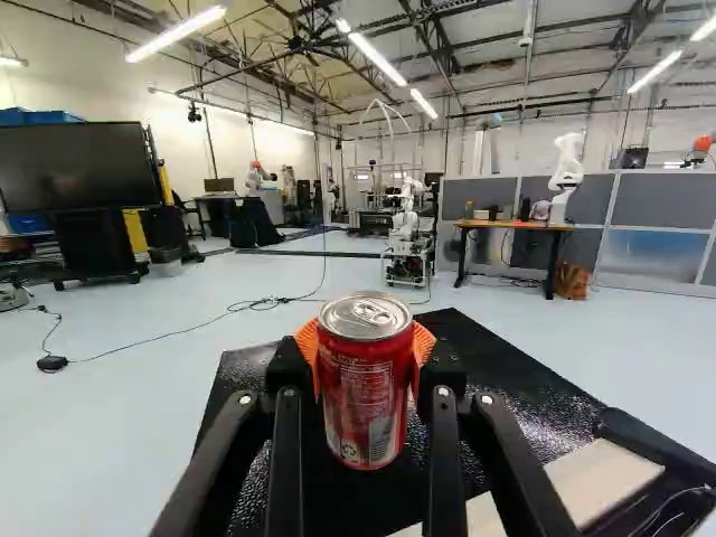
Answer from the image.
- pixel of the red drink can: x=365, y=392
